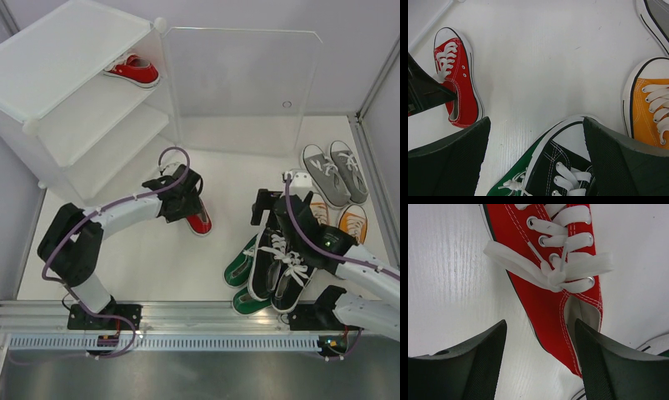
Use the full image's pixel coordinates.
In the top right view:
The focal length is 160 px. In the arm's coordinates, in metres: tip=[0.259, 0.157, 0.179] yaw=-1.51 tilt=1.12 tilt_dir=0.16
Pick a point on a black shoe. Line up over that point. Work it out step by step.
Black shoe: pixel (567, 167)
Spot straight below the gripper: (555, 129)
Error right in the image ≈ 0.024 m
Error up in the image ≈ -0.053 m
Image right, in the arm's axes = (cos(yaw), sin(yaw)) = (cos(-1.51), sin(-1.51)) = (0.061, -0.998)
Image up, in the arm's axes = (-sin(yaw), cos(yaw)) = (0.998, 0.061)
Move = error right × image right + error up × image up = 0.024 × (0.061, -0.998) + (-0.053) × (0.998, 0.061) = (-0.051, -0.027) m
Target = tip + move = (0.259, 0.157) + (-0.051, -0.027) = (0.208, 0.130) m
Length of the move = √((-0.051)² + (-0.027)²) = 0.058 m
Already lined up (within 0.02 m)? 0.058 ≥ 0.02, so no
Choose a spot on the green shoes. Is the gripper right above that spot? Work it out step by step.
Green shoes: pixel (527, 172)
Spot straight below the gripper: (555, 129)
Error right in the image ≈ -0.033 m
Error up in the image ≈ -0.062 m
Image right, in the arm's axes = (cos(yaw), sin(yaw)) = (cos(-1.51), sin(-1.51)) = (0.061, -0.998)
Image up, in the arm's axes = (-sin(yaw), cos(yaw)) = (0.998, 0.061)
Move = error right × image right + error up × image up = -0.033 × (0.061, -0.998) + (-0.062) × (0.998, 0.061) = (-0.064, 0.029) m
Target = tip + move = (0.259, 0.157) + (-0.064, 0.029) = (0.195, 0.186) m
Length of the move = √((-0.064)² + 0.029²) = 0.070 m
Lined up (within 0.02 m)? 0.070 ≥ 0.02, so no
